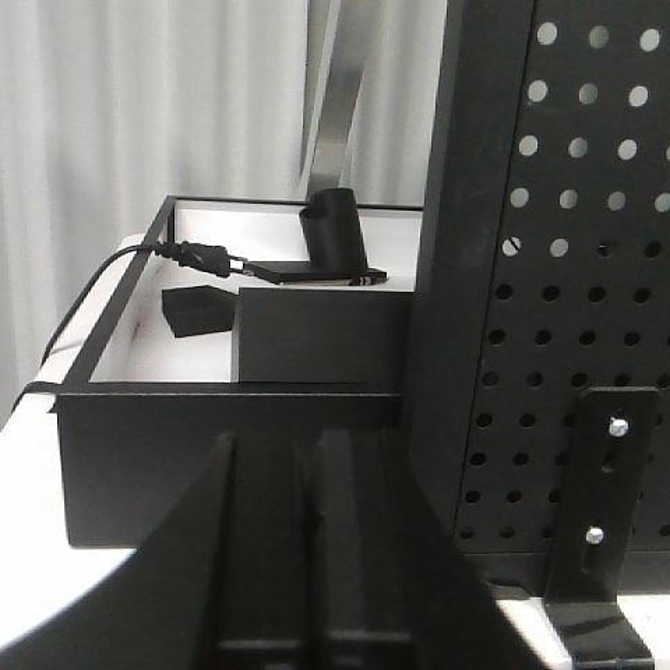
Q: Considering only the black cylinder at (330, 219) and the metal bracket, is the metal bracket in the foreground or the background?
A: the foreground
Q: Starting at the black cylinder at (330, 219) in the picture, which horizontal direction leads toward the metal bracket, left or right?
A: right
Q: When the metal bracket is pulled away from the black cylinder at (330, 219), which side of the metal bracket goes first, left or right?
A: right
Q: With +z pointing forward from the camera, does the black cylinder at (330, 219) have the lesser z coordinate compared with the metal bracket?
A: no
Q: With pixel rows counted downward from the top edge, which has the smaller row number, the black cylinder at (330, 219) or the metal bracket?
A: the black cylinder
